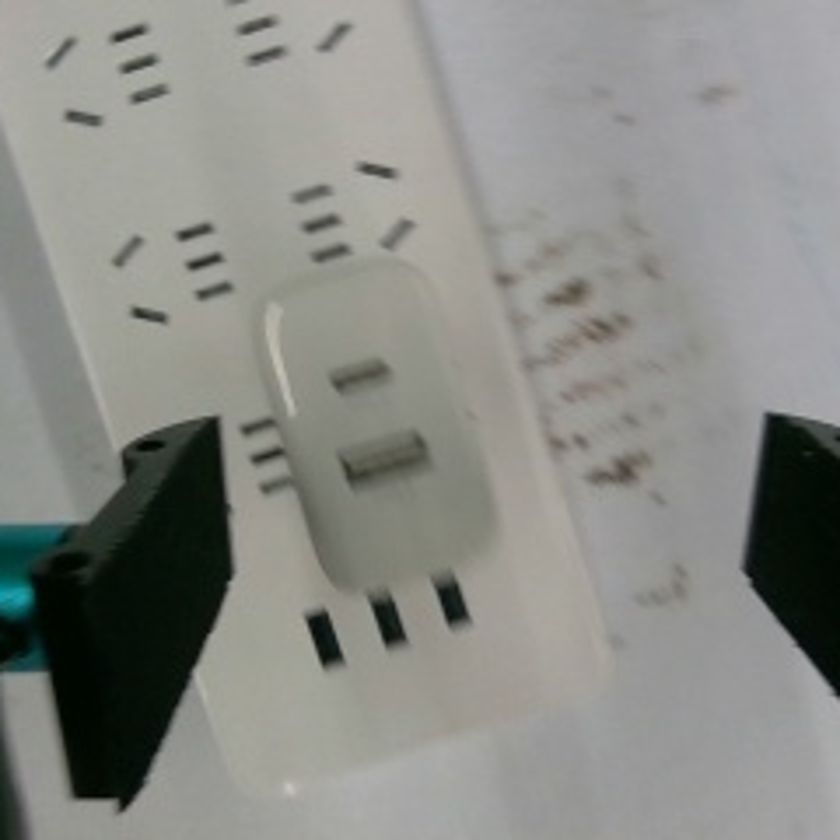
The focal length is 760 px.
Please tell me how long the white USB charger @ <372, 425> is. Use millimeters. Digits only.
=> 65
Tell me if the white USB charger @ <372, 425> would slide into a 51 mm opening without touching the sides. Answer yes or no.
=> Yes
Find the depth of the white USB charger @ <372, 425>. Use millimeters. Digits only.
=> 158
